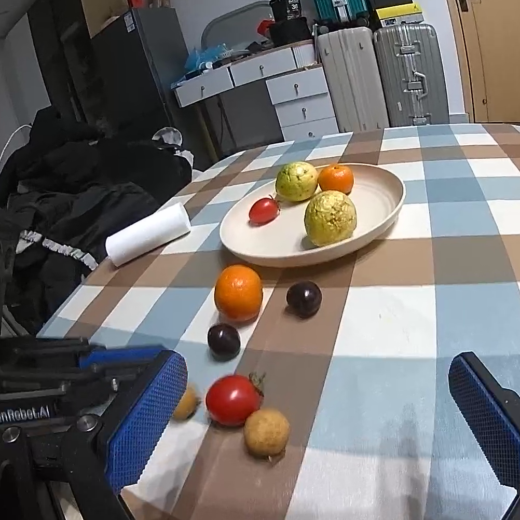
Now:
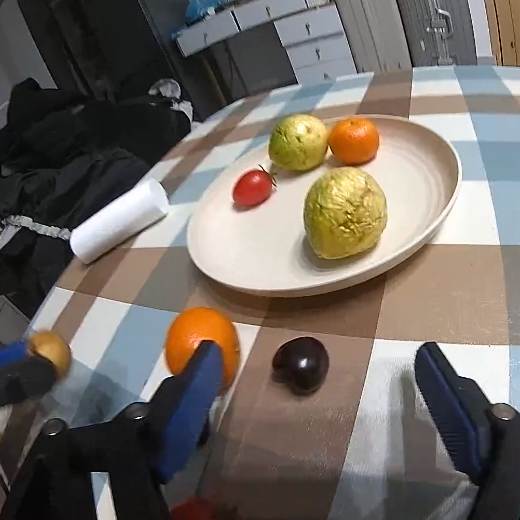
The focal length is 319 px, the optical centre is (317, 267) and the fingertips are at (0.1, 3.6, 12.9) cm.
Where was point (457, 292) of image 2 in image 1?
[401, 262]
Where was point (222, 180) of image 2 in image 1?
[238, 206]
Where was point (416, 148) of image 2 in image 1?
[378, 184]
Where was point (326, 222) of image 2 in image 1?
[319, 220]
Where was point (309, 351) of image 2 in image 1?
[310, 288]
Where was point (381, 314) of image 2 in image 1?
[353, 274]
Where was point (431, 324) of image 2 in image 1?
[384, 278]
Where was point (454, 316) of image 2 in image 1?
[399, 274]
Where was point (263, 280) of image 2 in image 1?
[278, 254]
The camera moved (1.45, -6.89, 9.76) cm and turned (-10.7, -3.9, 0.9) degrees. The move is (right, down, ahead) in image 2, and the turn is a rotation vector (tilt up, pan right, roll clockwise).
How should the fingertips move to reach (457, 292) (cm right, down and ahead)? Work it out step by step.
Same point in image 1: (401, 262)
Lens distortion: small
With the camera's turn undone = (401, 262) rotated by (10.7, 3.9, -0.9) degrees = (426, 199)
Shift in y = 199 − 292 = -93 px
Pixels from centre = 199 − 267 = -68 px
Depth = (focal length × move down − pixels from centre × move ahead) / shift = (319 × (-6.89) − (-68) × 9.76) / (-93) = (-2197.91 − (-663.68)) / (-93) = -1534.23 / (-93) = 16.5 cm
Right of the camera ≈ 7.8 cm
Down from the camera ≈ 1.4 cm
From the fingertips = (right, down, depth) − fingertips = (7.8, 1.4, 16.5) − (0.1, 3.6, 12.9) = (7.7, -2.2, 3.6) cm
Between the fingers? no
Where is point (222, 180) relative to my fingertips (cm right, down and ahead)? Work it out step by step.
Same point in image 1: (238, 206)
Lens distortion: too large to triangulate
Estimated depth ≈ 27.2 cm
Right of the camera ≈ -8.6 cm
Down from the camera ≈ -7.9 cm
From the fingertips = (right, down, depth) − fingertips = (-8.6, -7.9, 27.2) − (0.1, 3.6, 12.9) = (-8.7, -11.5, 14.3) cm
Between the fingers? no
